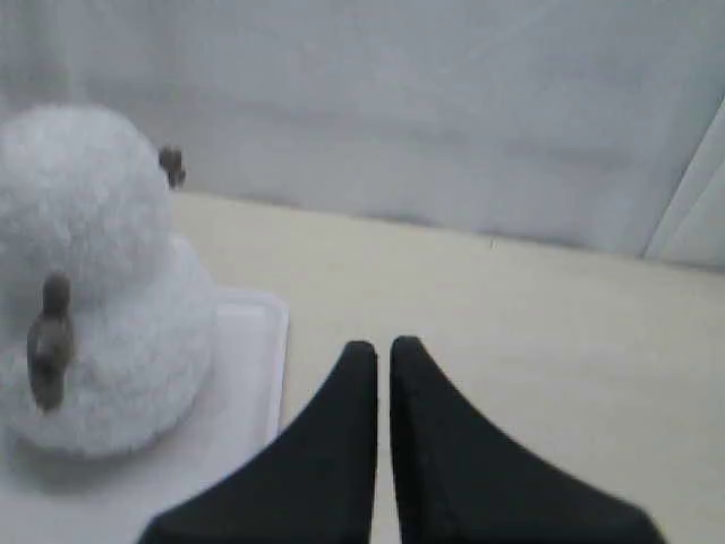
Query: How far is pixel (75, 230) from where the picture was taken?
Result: 0.27 meters
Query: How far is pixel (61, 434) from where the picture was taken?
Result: 0.32 meters
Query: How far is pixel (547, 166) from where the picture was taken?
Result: 0.69 meters
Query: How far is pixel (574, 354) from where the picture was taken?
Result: 0.53 meters
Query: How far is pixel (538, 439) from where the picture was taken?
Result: 0.42 meters
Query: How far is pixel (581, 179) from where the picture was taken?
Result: 0.70 meters
